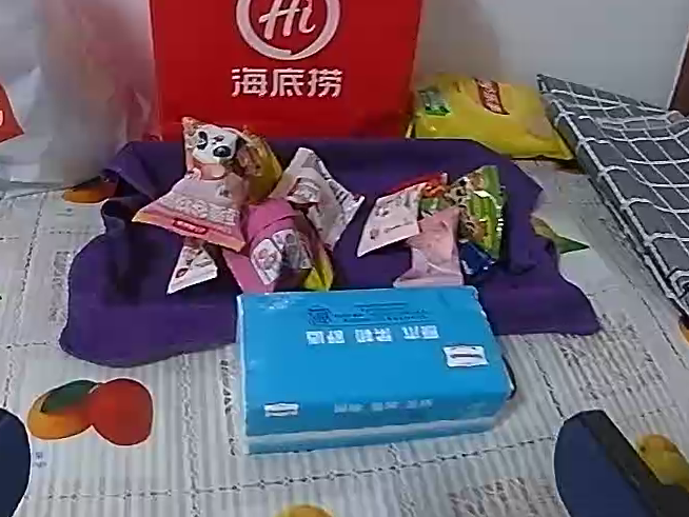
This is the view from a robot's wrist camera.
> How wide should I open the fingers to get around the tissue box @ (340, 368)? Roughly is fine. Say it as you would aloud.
Ninety-three millimetres
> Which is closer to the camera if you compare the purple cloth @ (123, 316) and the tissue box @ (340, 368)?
The tissue box
